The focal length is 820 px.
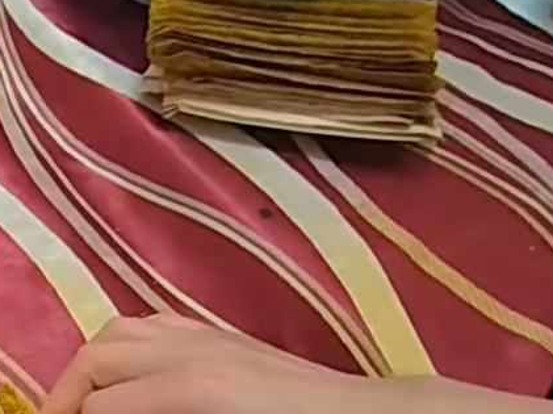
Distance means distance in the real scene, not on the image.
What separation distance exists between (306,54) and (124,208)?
0.412 ft

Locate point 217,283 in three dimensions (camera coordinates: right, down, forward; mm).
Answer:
(-30, 38, 409)

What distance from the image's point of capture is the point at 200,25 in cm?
43.9

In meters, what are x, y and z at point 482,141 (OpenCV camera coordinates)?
(0.115, -0.038, 0.495)

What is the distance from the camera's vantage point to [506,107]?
1.723ft

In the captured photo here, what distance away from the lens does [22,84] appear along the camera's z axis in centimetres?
49.4

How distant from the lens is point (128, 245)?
1.375ft

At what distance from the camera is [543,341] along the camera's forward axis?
391mm

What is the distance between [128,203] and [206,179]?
0.044m

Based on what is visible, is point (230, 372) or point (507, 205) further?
point (507, 205)

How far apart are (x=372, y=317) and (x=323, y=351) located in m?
0.027

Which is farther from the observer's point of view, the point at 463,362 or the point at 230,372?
the point at 463,362

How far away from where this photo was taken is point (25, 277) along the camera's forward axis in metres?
0.379

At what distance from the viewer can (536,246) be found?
0.445m

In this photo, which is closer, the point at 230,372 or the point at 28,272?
the point at 230,372

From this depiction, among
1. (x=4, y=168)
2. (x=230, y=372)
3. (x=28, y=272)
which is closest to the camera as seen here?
(x=230, y=372)

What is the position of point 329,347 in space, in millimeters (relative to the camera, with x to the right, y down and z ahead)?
(23, 64, 384)

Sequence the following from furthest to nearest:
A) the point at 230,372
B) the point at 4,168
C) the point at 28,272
the point at 4,168
the point at 28,272
the point at 230,372

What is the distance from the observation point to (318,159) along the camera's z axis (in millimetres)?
458

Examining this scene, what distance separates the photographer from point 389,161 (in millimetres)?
470

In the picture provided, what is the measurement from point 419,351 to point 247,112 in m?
0.159

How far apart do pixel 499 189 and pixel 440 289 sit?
0.291ft

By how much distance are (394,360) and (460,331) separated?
36 millimetres
